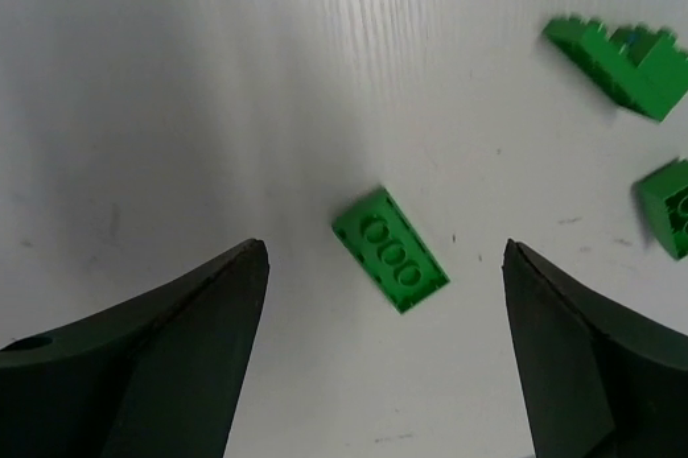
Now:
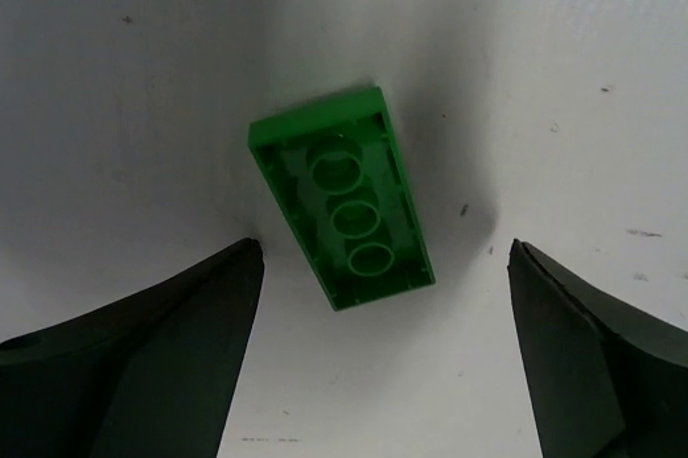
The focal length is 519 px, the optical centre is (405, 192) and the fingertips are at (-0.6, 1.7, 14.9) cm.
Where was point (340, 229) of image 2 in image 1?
[388, 263]
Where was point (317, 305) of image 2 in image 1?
[390, 315]
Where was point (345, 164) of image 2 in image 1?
[381, 229]
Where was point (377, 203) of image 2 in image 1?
[402, 244]
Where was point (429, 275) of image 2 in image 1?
[445, 277]
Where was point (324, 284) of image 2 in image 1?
[390, 299]
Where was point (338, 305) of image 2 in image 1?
[402, 310]
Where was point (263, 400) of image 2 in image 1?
[378, 402]
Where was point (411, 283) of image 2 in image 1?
[437, 285]
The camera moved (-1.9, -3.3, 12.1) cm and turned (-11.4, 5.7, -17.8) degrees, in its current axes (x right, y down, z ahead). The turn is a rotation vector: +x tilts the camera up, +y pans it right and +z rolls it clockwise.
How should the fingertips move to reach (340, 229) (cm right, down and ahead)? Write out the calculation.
In image 1: (388, 263)
Lens distortion: small
With the camera's turn undone = (388, 263) rotated by (11.4, -5.7, 17.8) degrees = (332, 144)
Parallax in y = 144 − 229 = -85 px
Pixels from centre = 144 − 192 = -48 px
Depth = (focal length × move down − pixels from centre × move ahead) ÷ parallax = (519 × (-3.3) − (-48) × 12.1) ÷ (-85) = (-1712.7 − (-580.8)) ÷ (-85) = -1131.9 ÷ (-85) = 13.3 cm
Right of the camera = (x − centre x) × depth ÷ focal length = (340 − 405) × 13.3 ÷ 519 = -1.7 cm
Down from the camera = (y − centre y) × depth ÷ focal length = (229 − 192) × 13.3 ÷ 519 = 0.9 cm
Offset = (right, down, depth) − fingertips = (-1.7, 0.9, 13.3) − (-0.6, 1.7, 14.9) = (-1.1, -0.8, -1.6) cm
Is that point where the fingertips would close? maybe
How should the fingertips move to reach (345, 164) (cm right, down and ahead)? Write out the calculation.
In image 1: (381, 229)
Lens distortion: small
With the camera's turn undone = (381, 229) rotated by (11.4, -5.7, 17.8) degrees = (335, 109)
Parallax in y = 109 − 164 = -55 px
Pixels from centre = 109 − 192 = -83 px
Depth = (focal length × move down − pixels from centre × move ahead) ÷ parallax = (519 × (-3.3) − (-83) × 12.1) ÷ (-55) = (-1712.7 − (-1004.3)) ÷ (-55) = -708.4 ÷ (-55) = 12.9 cm
Right of the camera = (x − centre x) × depth ÷ focal length = (345 − 405) × 12.9 ÷ 519 = -1.5 cm
Down from the camera = (y − centre y) × depth ÷ focal length = (164 − 192) × 12.9 ÷ 519 = -0.7 cm
Offset = (right, down, depth) − fingertips = (-1.5, -0.7, 12.9) − (-0.6, 1.7, 14.9) = (-0.9, -2.4, -2.0) cm
Is that point where the fingertips would close? no
